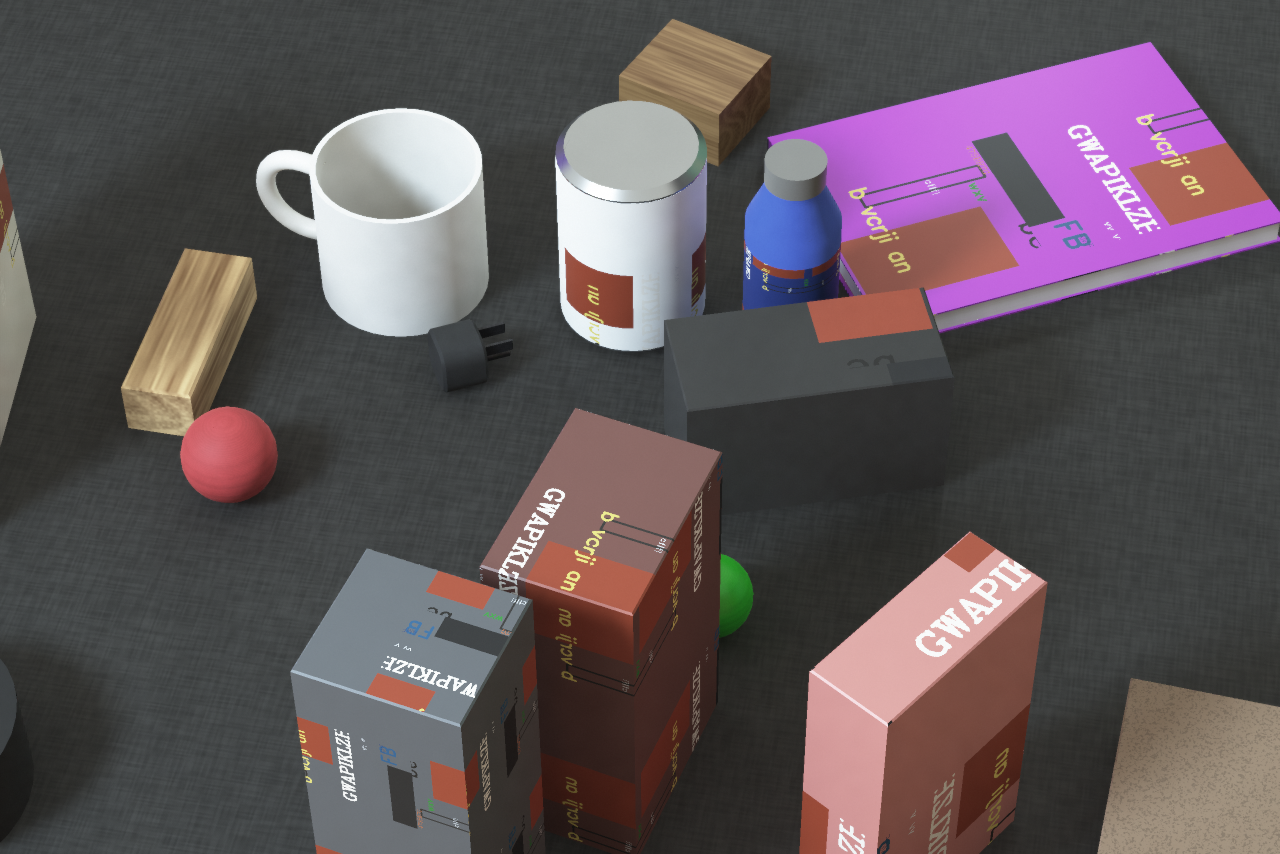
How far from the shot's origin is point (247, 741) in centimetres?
134.4

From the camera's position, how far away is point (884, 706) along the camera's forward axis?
1151 mm

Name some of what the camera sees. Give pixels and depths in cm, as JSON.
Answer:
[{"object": "bottle", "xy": [792, 230], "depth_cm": 143.3}, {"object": "box", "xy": [925, 713], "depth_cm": 116.7}]

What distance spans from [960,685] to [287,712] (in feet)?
1.106

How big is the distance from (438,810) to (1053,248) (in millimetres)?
545

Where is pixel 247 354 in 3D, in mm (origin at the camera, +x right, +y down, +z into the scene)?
(-199, -37, 1513)

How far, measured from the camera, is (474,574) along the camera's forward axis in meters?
1.411

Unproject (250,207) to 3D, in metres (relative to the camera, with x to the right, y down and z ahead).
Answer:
(-0.207, -0.117, 1.588)

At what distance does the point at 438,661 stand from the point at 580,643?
97 millimetres

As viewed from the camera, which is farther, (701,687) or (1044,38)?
(1044,38)

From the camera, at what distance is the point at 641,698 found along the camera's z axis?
4.019ft

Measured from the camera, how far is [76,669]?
1374mm

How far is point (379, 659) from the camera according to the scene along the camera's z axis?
112.2 cm

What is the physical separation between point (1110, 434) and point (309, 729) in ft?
1.637

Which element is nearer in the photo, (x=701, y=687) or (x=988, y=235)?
(x=701, y=687)

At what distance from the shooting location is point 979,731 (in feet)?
4.010

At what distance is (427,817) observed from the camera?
1152mm

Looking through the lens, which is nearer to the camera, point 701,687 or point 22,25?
point 701,687
